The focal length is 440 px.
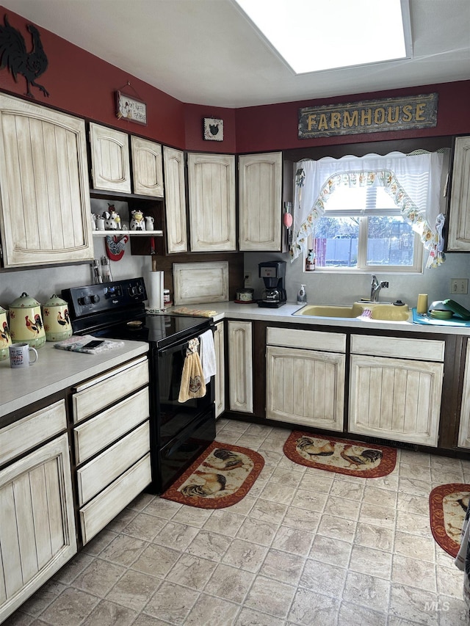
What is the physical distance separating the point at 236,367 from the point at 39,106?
7.02 ft

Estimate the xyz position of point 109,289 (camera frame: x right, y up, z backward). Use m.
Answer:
(-0.81, 0.15, -2.85)

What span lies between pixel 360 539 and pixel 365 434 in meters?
1.02

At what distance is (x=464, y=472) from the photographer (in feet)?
9.08

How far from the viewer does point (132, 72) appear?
2670mm

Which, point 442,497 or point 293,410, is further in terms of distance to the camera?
point 293,410

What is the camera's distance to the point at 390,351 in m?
2.95

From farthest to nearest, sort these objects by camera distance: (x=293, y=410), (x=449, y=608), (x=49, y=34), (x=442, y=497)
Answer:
(x=293, y=410)
(x=442, y=497)
(x=49, y=34)
(x=449, y=608)

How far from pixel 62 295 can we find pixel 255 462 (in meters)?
1.61

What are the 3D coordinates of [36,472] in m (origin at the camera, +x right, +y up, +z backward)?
(-0.77, -0.62, -1.71)

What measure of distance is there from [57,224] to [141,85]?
1190 millimetres

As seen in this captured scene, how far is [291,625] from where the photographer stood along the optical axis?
1.69 metres

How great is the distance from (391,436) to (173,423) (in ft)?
4.94

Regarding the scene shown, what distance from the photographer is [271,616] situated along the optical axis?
1.75 metres

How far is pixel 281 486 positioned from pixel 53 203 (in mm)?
2023

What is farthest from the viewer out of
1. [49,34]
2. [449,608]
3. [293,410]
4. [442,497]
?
[293,410]

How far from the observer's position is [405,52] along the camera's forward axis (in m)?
2.37

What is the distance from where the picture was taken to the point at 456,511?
2381mm

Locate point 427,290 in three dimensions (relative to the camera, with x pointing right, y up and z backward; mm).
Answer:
(1460, 172, -3342)

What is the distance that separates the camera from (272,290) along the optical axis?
11.7 ft

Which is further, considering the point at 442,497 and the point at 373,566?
the point at 442,497

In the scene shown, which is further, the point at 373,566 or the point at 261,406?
the point at 261,406

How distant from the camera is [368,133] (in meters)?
3.12
